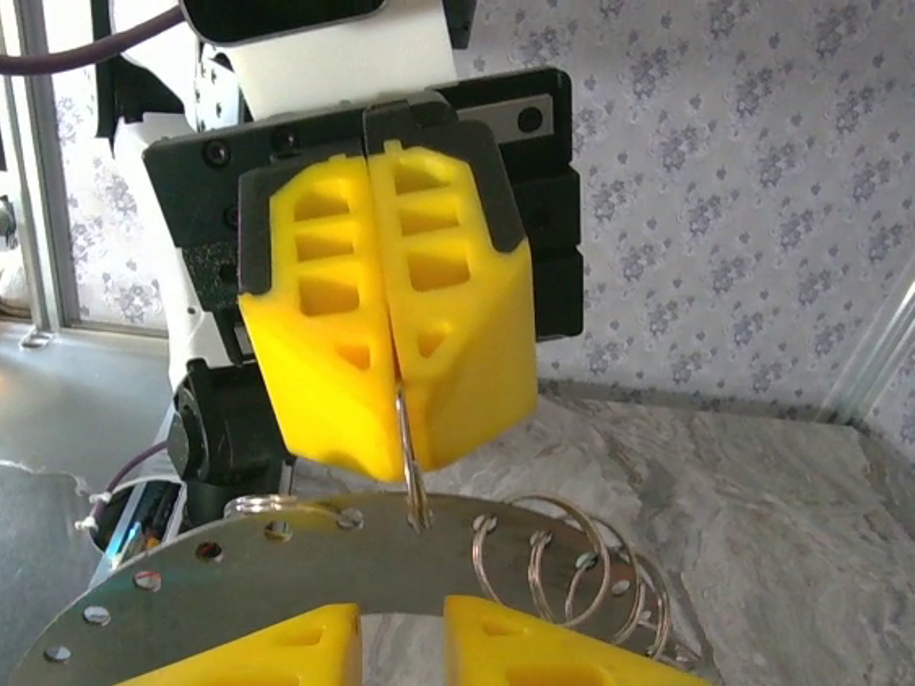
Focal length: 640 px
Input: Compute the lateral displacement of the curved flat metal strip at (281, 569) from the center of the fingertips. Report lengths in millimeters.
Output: Around 22 millimeters left.
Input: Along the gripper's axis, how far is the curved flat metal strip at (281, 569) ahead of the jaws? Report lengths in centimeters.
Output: About 2.1 centimeters, forward only.
